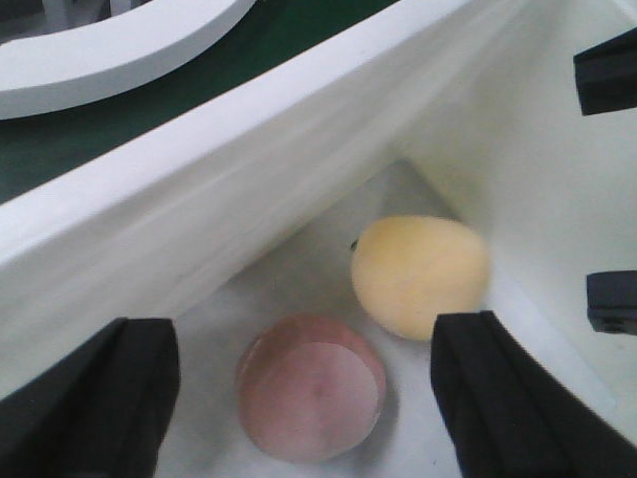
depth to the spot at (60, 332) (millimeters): 153
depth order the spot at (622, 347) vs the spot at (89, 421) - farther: spot at (622, 347)
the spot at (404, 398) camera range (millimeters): 338
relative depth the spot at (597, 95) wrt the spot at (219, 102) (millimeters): 44
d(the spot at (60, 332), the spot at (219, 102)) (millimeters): 85
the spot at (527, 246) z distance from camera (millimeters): 362
